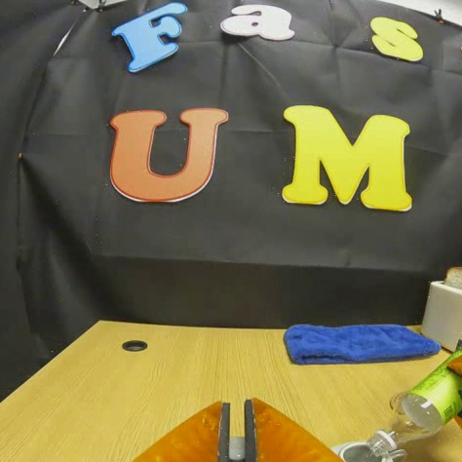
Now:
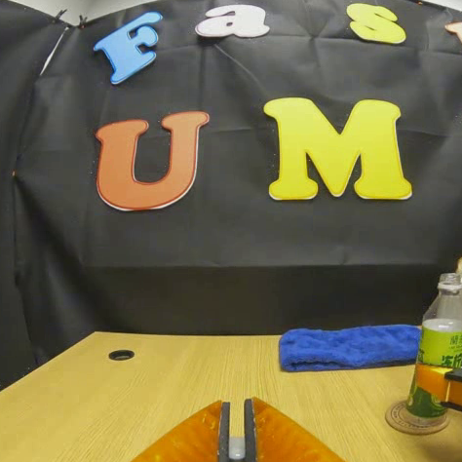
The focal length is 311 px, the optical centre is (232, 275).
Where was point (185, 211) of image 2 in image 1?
[199, 207]
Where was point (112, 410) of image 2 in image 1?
[143, 402]
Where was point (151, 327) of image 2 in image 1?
[157, 317]
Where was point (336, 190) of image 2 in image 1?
[344, 198]
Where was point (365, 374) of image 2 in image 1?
[367, 369]
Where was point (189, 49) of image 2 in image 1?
[212, 45]
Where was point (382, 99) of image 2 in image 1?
[394, 115]
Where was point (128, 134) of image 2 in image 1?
[144, 125]
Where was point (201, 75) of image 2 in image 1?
[222, 73]
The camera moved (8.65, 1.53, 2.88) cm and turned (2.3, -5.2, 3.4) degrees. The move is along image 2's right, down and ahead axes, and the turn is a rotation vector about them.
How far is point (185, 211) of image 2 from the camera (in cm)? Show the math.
Match in image 1: (199, 207)
Lens distortion: too large to triangulate
Depth by eye ~ 69.0 cm
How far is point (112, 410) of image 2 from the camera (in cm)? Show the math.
Match in image 1: (143, 402)
Lens distortion: too large to triangulate
Depth by eye ~ 36.6 cm
